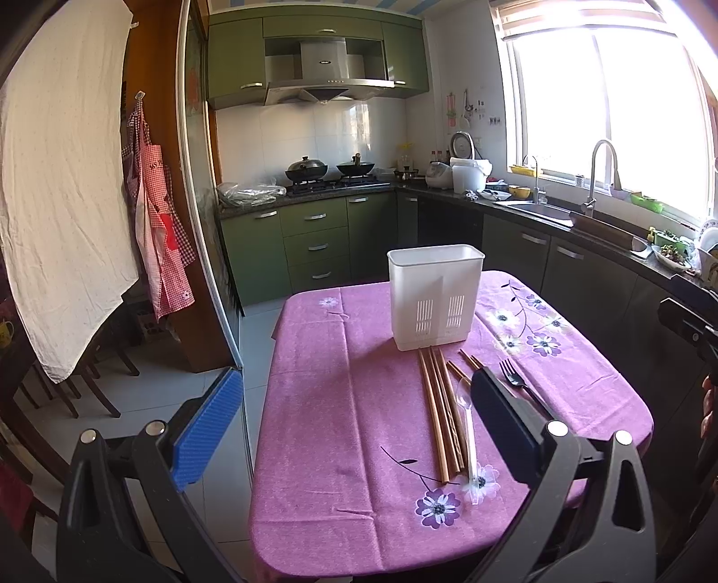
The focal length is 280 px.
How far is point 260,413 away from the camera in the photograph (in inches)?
46.36

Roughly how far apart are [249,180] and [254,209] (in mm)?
552

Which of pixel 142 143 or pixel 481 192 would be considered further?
pixel 481 192

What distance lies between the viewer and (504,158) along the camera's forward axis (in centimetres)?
151.9

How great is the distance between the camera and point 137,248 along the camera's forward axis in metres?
0.949

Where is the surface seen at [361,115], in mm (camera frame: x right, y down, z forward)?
(55, -1621, 2126)

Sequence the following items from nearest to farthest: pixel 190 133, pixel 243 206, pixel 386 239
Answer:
pixel 190 133 < pixel 243 206 < pixel 386 239

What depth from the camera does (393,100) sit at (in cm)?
214.7

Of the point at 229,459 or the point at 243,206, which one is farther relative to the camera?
the point at 243,206

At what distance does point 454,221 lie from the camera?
143.8cm

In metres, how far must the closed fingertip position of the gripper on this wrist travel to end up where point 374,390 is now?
0.274

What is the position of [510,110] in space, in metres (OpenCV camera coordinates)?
(1.045, -1.246, 1.338)

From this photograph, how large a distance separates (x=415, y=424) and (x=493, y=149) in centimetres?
194.0

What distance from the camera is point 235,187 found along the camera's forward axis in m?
1.645

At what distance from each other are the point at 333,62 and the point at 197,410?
7.706ft

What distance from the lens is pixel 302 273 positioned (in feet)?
6.552

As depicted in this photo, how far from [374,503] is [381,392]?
0.554 ft

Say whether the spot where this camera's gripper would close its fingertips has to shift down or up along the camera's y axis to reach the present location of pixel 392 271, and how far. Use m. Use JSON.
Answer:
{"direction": "up", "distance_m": 0.068}

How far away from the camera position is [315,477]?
0.867ft

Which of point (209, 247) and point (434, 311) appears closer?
point (434, 311)

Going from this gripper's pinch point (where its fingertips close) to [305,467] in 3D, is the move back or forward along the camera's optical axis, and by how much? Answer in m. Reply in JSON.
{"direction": "forward", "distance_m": 0.145}

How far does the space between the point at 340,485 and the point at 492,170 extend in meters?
2.031

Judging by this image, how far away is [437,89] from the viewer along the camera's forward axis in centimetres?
177.1

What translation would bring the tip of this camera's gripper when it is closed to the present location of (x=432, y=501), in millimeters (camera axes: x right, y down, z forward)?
(82, 185, 94)

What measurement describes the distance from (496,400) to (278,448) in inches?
11.98

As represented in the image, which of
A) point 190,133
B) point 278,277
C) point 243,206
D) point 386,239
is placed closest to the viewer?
point 190,133

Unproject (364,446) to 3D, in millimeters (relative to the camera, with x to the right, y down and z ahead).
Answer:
(10, 185, 300)
